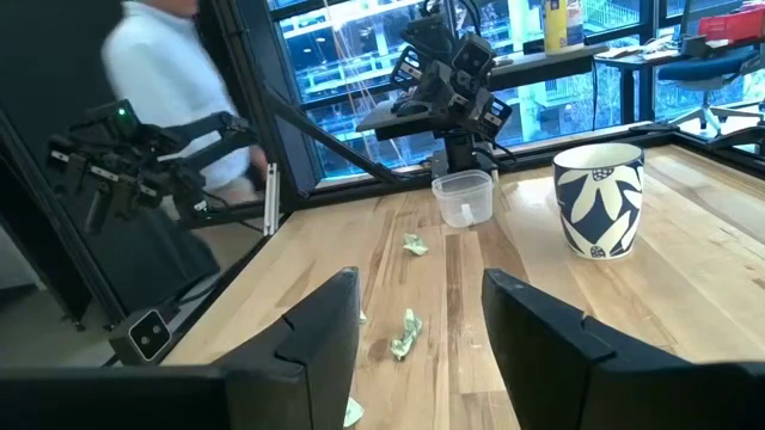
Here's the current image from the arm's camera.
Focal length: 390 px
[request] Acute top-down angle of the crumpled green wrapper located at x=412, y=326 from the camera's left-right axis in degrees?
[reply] 67°.
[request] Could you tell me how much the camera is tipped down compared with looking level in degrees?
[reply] 21°.
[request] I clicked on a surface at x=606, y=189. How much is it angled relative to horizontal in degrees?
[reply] 89°.
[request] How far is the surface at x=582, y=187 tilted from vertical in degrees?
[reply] 4°.
